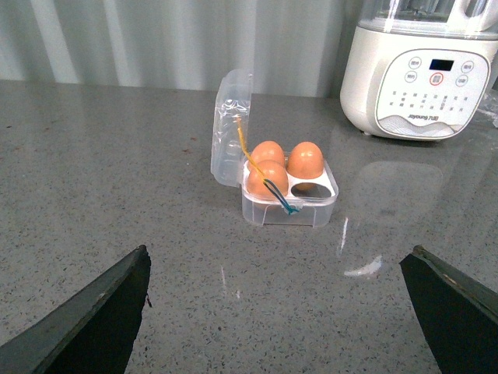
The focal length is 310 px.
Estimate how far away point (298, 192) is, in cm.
33.3
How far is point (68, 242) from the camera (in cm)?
29.3
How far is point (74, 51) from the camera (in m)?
0.72
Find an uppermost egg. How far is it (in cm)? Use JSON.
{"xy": [268, 149], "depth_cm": 34.8}
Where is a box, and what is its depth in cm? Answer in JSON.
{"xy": [315, 202], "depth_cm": 31.0}
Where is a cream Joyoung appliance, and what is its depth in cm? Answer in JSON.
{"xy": [422, 54], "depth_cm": 44.2}
